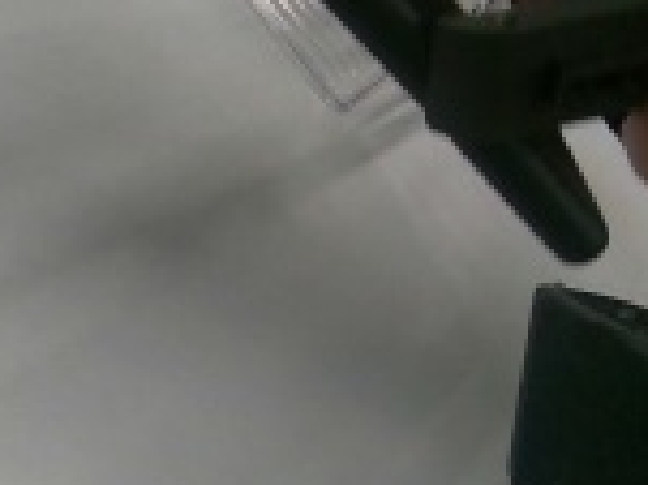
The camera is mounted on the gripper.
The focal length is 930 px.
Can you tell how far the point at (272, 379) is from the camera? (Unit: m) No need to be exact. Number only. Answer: 0.27
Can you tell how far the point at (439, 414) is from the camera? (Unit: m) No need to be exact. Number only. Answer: 0.32
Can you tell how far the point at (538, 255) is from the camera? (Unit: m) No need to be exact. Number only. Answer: 0.42
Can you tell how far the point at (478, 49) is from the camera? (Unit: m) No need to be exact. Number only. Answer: 0.17
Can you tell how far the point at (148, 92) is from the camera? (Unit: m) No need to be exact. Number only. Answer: 0.30
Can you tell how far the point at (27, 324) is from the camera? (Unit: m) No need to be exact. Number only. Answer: 0.22
